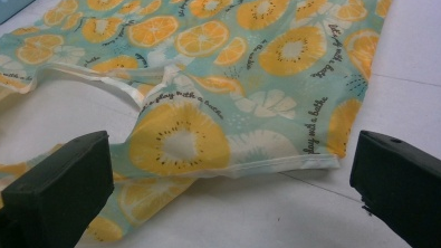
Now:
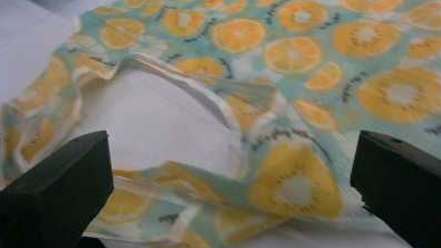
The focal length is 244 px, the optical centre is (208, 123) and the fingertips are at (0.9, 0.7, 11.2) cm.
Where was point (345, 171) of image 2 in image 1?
[238, 124]
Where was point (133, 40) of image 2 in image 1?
[51, 53]
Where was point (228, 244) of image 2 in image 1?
[135, 219]
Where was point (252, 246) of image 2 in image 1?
[167, 219]
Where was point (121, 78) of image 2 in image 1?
[41, 91]
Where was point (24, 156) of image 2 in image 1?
out of view
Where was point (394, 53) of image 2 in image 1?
[286, 18]
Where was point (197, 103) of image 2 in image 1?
[114, 98]
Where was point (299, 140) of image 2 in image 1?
[182, 99]
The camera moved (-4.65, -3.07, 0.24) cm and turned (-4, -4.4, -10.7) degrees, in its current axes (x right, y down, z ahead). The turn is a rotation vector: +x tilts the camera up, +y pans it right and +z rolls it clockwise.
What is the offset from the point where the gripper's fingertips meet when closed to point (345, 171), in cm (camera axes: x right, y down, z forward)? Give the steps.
Match in image 1: (238, 124)
Lens distortion: small
With the camera's turn undone = (238, 124) rotated by (4, 4.4, 10.7) degrees = (258, 114)
Parallax in x = 258 - 345 = -87 px
Pixels from centre = 258 - 208 = 50 px
Depth = (focal length · move right - pixels from centre · move ahead) / parallax = (244 · (-4.65) - 50 · 0.24) / (-87) = (-1134.6 - 12) / (-87) = -1146.6 / (-87) = 13.2 cm
Right of the camera = (x - centre x) · depth / focal length = (345 - 208) · 13.2 / 244 = 7.4 cm
Down from the camera = (y - centre y) · depth / focal length = (171 - 123) · 13.2 / 244 = 2.6 cm
From the fingertips = (right, down, depth) - fingertips = (7.4, 2.6, 13.2) - (0.9, 0.7, 11.2) = (6.5, 1.9, 2.0) cm
Between the fingers? no
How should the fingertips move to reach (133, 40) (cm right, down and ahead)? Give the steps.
Match in image 1: (51, 53)
Lens distortion: small
With the camera's turn undone = (51, 53) rotated by (4, 4.4, 10.7) degrees = (89, 12)
Parallax in x = 89 - 133 = -44 px
Pixels from centre = 89 - 208 = -119 px
Depth = (focal length · move right - pixels from centre · move ahead) / parallax = (244 · (-4.65) - (-119) · 0.24) / (-44) = (-1134.6 - (-28.56)) / (-44) = -1106.04 / (-44) = 25.1 cm
Right of the camera = (x - centre x) · depth / focal length = (133 - 208) · 25.1 / 244 = -7.7 cm
Down from the camera = (y - centre y) · depth / focal length = (40 - 123) · 25.1 / 244 = -8.5 cm
From the fingertips = (right, down, depth) - fingertips = (-7.7, -8.5, 25.1) - (0.9, 0.7, 11.2) = (-8.6, -9.2, 13.9) cm
Between the fingers? no
